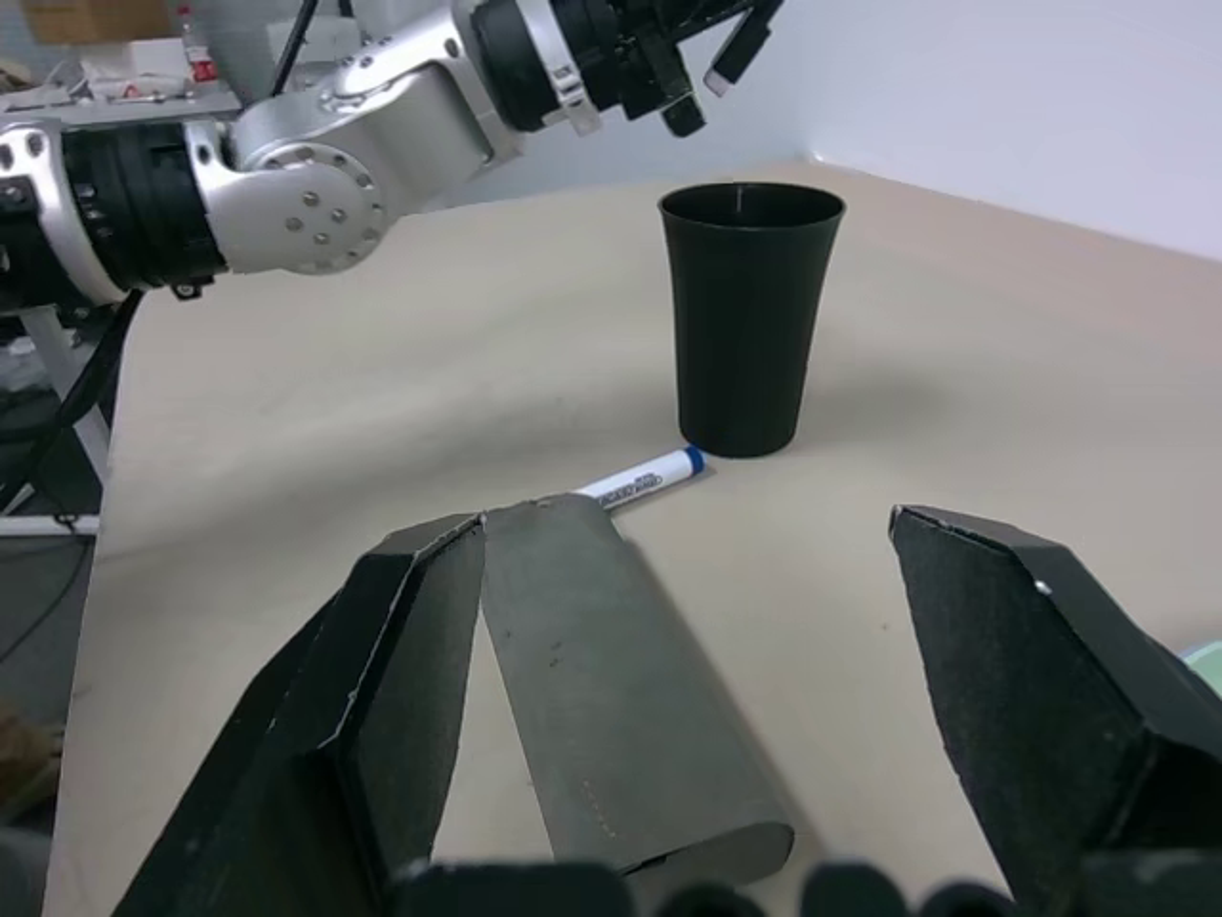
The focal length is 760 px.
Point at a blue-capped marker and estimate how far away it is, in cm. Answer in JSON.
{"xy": [640, 480], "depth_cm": 32.0}
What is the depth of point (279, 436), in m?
0.383
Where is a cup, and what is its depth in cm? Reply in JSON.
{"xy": [745, 308], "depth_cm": 30.5}
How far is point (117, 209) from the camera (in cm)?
24.6
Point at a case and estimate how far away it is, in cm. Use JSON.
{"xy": [621, 709], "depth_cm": 20.9}
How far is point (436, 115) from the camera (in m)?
0.260
